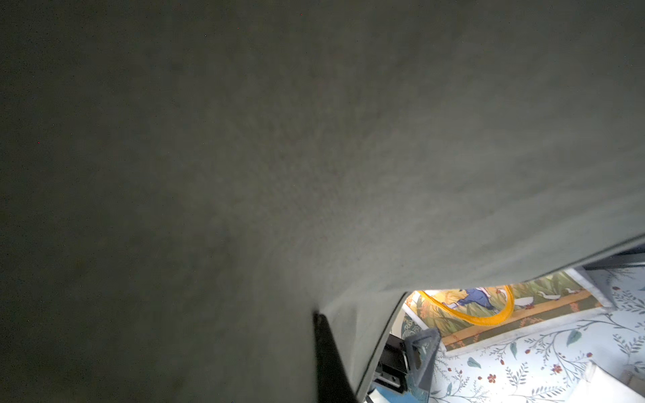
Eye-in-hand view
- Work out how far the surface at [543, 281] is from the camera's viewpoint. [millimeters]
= 440
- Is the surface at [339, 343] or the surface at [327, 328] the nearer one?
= surface at [327, 328]
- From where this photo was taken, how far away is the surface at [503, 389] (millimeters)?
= 442
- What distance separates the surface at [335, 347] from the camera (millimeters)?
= 73
